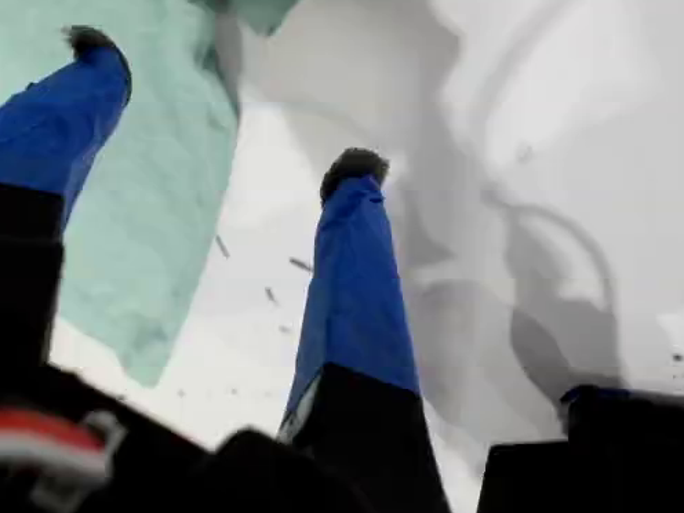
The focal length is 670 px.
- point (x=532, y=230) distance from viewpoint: 231 mm.
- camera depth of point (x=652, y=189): 209 mm.
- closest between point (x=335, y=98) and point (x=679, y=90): Point (x=679, y=90).
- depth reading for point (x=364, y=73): 216 mm.
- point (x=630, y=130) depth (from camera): 199 mm.
